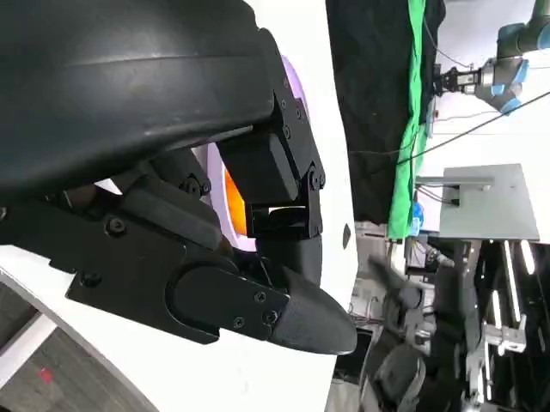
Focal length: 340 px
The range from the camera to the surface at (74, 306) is 7 inches.
